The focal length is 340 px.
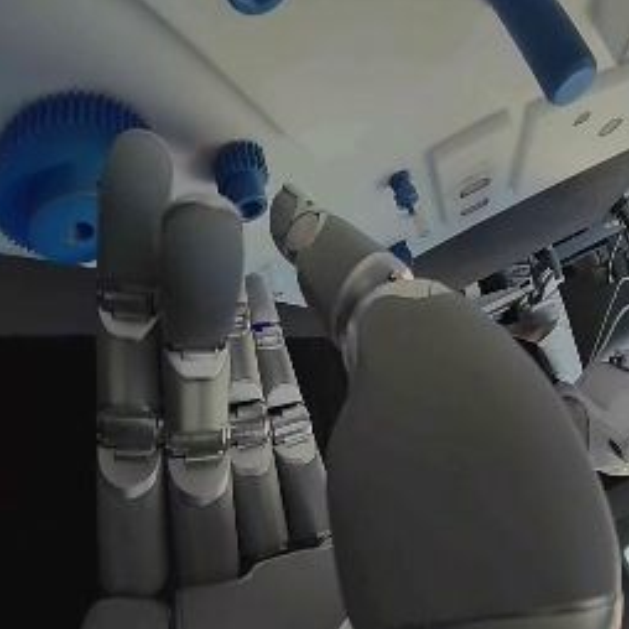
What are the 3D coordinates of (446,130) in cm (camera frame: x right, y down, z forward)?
(6.9, -8.1, 16.1)

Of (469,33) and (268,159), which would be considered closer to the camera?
(469,33)

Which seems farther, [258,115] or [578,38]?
[258,115]

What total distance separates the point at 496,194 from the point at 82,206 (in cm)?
27.6

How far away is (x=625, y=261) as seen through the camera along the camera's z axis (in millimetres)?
1013

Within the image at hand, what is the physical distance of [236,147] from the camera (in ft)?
0.41

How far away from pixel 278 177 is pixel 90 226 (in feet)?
0.28

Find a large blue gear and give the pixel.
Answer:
[55, 174]

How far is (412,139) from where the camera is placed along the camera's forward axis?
6.34 inches

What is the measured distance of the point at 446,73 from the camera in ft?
0.39

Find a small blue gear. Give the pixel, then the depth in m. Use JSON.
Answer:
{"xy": [236, 174], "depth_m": 0.124}

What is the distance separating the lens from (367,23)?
0.09 m

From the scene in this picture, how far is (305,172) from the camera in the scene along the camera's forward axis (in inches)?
6.23

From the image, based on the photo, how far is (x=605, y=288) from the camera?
1.10 metres

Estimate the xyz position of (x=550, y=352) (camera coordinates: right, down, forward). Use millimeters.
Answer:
(1325, 151, 1572)

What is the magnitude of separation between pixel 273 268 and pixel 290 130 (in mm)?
115

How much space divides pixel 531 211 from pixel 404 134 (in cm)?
28.6

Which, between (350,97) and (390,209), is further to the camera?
(390,209)

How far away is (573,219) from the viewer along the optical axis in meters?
0.44
